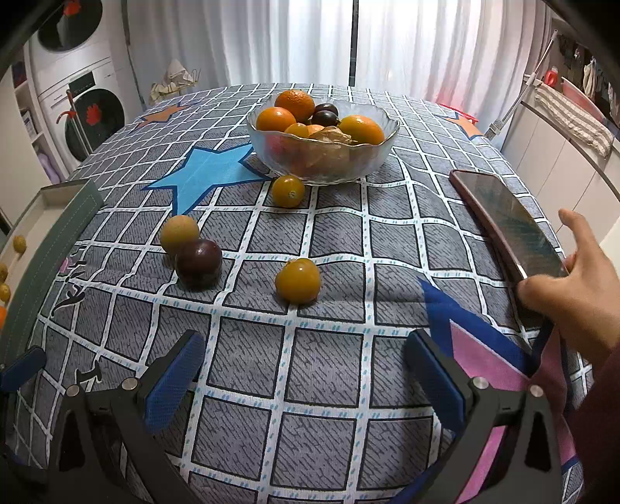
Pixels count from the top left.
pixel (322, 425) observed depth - 9 centimetres.
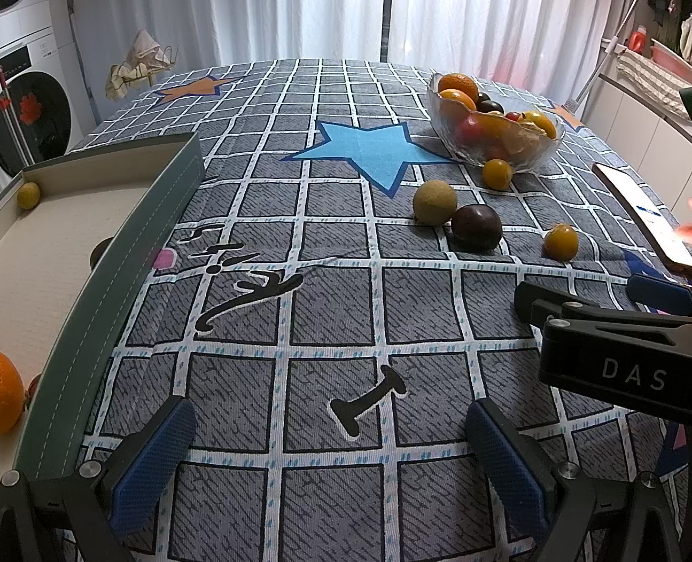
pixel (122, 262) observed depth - 12 centimetres.
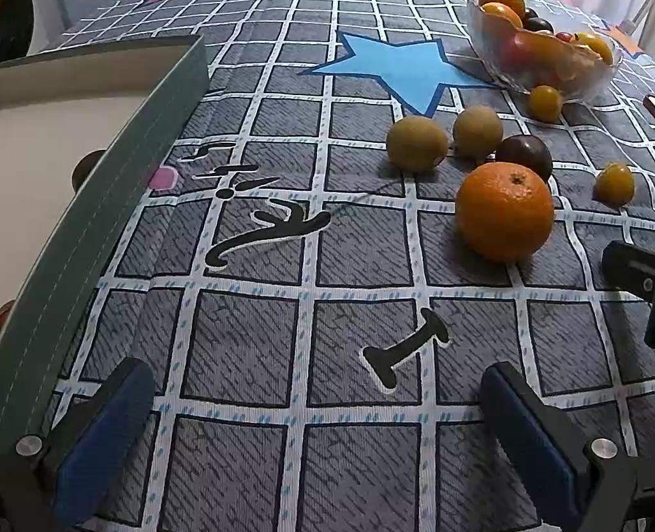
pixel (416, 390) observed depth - 11 centimetres.
